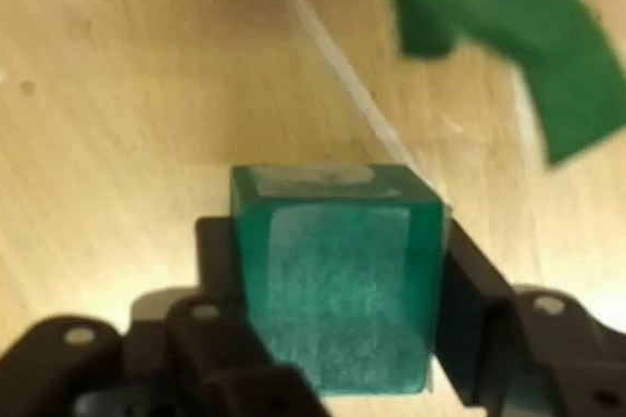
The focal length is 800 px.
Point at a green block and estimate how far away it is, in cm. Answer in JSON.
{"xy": [339, 224], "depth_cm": 14.6}
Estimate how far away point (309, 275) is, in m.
0.147
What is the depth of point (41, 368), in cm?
10.9
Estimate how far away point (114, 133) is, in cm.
19.0
